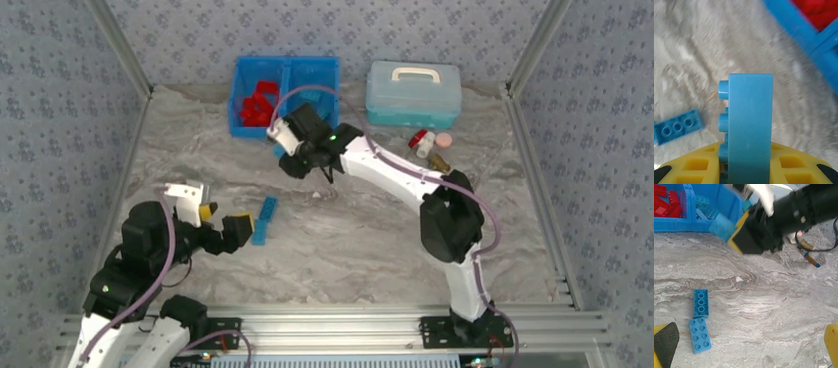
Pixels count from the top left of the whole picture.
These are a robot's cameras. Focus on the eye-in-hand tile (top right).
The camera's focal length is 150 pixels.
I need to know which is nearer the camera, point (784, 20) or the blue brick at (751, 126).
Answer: the blue brick at (751, 126)
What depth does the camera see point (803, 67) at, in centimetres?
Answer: approx. 26 cm
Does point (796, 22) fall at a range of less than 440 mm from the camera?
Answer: yes
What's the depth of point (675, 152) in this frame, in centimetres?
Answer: approx. 22 cm
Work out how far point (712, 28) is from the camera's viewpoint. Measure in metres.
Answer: approx. 0.27 m
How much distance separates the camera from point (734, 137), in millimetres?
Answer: approx. 70 mm
